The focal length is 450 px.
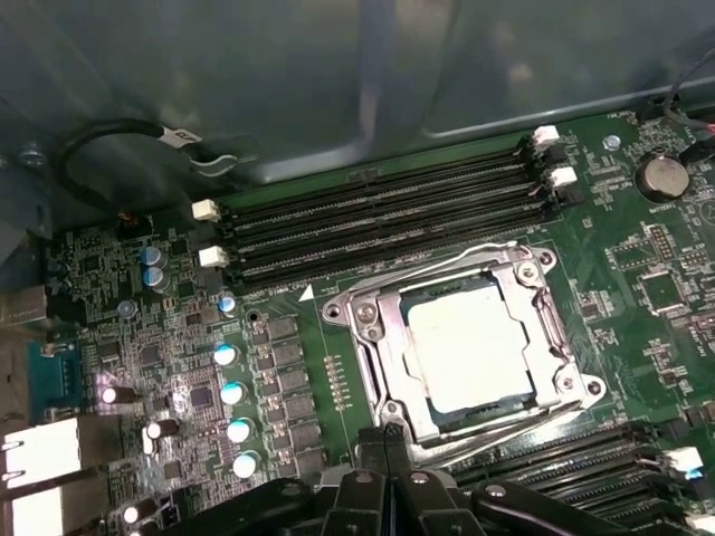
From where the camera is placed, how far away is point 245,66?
13.5 cm

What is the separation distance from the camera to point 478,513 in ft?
0.34

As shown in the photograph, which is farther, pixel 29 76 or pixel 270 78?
pixel 270 78

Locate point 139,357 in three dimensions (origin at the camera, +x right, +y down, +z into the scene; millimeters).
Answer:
(-86, 34, 176)

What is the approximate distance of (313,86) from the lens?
151mm

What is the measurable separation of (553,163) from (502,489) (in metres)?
0.14

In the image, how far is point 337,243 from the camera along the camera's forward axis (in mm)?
189

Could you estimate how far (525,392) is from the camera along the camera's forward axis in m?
0.17

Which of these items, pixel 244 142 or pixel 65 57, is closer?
pixel 65 57

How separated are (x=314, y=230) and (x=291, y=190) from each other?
0.073 feet

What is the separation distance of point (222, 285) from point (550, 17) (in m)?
0.15

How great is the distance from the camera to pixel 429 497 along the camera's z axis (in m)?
0.10

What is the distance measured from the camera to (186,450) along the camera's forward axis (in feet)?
0.55

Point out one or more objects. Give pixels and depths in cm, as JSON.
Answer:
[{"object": "motherboard", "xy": [626, 290], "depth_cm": 18.9}, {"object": "cpu", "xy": [469, 347], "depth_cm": 17.2}]

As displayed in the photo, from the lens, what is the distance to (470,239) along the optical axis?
192 millimetres

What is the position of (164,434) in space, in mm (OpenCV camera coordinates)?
(-70, 60, 162)

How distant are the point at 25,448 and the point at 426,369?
0.14 meters
